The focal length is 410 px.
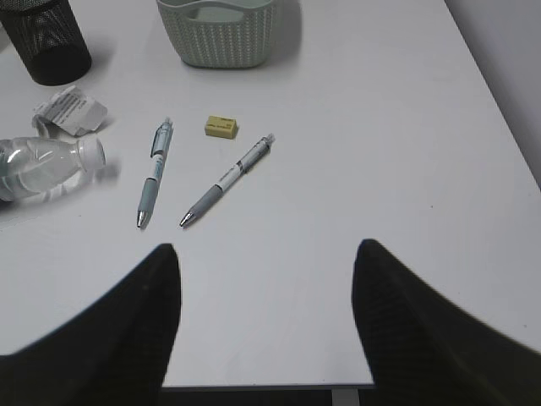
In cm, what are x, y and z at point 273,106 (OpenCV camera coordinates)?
(0.2, -9.7, 49.6)

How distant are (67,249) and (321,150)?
26.8cm

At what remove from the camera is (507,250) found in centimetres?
37.4

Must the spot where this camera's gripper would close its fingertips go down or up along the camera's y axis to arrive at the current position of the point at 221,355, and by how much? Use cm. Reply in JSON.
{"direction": "down", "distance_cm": 10.5}

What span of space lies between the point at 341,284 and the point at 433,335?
289mm

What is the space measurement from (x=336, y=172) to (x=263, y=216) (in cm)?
9.3

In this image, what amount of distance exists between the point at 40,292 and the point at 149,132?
0.20 m

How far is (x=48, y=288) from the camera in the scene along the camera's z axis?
357 mm

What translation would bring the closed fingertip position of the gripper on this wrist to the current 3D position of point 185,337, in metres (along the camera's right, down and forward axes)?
(-0.067, 0.093, 0.209)

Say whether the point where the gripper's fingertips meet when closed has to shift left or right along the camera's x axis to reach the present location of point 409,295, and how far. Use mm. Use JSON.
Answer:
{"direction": "right", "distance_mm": 30}

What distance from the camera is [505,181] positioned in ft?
1.38

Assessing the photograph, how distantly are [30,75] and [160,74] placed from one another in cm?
16.7

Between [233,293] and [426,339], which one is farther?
[233,293]

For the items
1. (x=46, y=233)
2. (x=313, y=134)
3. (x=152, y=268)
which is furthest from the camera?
(x=313, y=134)

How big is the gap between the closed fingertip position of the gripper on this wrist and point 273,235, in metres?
0.27

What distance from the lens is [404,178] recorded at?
0.42 meters

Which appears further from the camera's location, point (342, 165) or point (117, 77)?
point (117, 77)

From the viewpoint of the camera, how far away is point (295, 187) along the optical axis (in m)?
0.42

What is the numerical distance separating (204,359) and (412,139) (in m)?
0.31

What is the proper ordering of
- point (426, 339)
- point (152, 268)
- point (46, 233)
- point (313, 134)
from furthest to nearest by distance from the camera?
point (313, 134), point (46, 233), point (152, 268), point (426, 339)

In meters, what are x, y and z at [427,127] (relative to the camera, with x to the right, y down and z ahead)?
(0.175, -0.067, 0.470)

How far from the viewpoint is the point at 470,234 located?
38.5 cm

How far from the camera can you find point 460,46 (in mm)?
559

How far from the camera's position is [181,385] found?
309mm

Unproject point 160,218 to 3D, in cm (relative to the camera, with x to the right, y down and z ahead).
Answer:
(-10.7, 3.1, 39.9)

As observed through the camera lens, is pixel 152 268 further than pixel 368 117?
No

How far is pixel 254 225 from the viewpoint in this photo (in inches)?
15.47
